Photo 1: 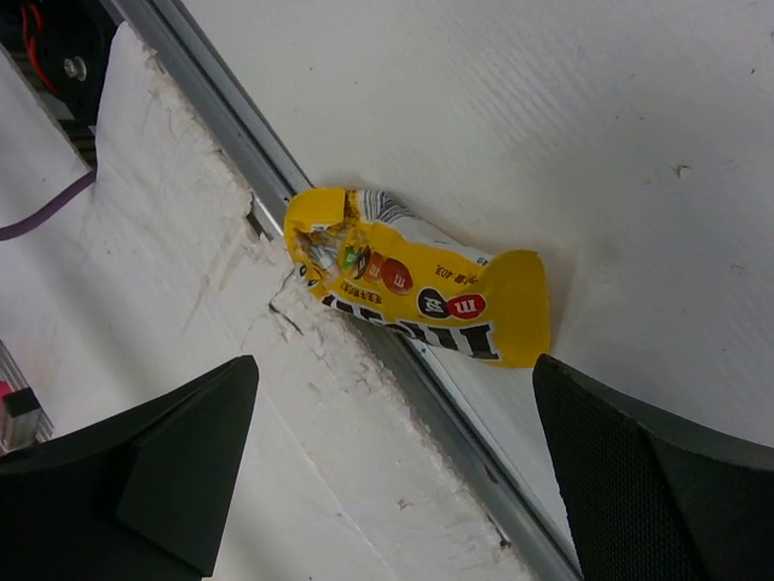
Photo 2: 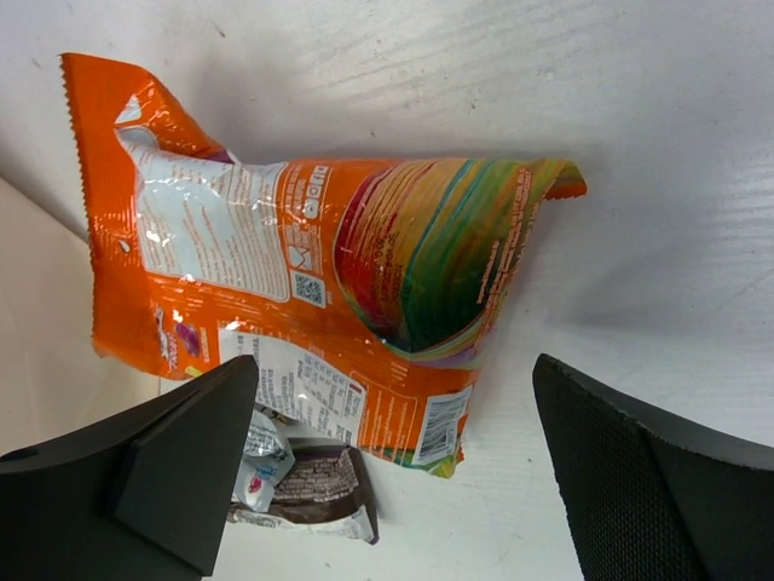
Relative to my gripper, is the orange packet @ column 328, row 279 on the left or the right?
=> left
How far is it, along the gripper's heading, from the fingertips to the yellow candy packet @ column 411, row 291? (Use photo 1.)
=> 0.8 inches
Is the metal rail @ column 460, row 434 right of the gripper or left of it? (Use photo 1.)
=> right
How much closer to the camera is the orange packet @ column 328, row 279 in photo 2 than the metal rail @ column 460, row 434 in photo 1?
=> 2.7 inches
